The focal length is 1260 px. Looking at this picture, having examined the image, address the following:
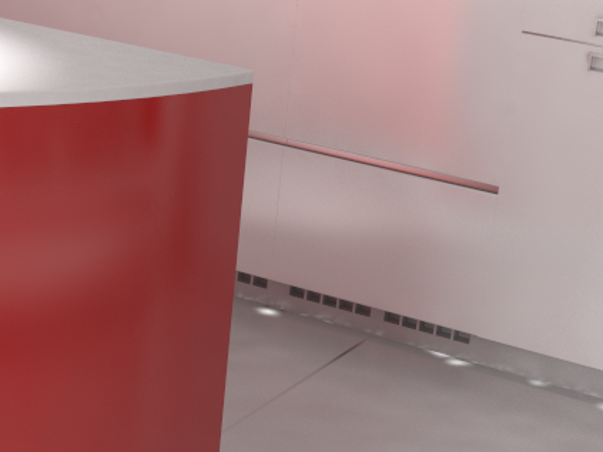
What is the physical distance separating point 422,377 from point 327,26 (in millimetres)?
906

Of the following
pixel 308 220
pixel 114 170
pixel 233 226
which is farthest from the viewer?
pixel 308 220

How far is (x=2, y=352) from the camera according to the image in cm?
168

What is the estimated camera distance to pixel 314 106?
3243 millimetres

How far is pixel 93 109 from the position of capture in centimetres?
166

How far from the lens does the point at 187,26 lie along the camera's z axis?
11.1ft

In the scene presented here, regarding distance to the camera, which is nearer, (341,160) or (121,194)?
(121,194)

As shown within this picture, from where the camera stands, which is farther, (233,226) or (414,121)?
(414,121)

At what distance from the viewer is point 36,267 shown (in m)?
1.67

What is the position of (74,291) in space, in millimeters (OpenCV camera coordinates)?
(-298, 87, 1725)

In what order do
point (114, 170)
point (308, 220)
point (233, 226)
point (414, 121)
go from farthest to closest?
point (308, 220) → point (414, 121) → point (233, 226) → point (114, 170)

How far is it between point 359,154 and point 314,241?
10.8 inches

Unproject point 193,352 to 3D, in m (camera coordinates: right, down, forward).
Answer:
(-0.16, 0.19, 1.95)

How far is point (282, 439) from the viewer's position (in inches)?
107

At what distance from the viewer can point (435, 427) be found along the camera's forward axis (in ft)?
9.30

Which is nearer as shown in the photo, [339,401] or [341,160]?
[339,401]

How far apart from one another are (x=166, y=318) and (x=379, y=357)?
1404 millimetres

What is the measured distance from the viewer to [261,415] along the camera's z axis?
9.25ft

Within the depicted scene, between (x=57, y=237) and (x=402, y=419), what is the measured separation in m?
1.36

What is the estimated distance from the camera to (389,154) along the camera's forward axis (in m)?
3.17

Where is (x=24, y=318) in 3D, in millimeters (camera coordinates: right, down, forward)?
(-353, 119, 1683)

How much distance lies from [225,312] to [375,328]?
1387 mm

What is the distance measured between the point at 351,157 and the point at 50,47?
143 cm
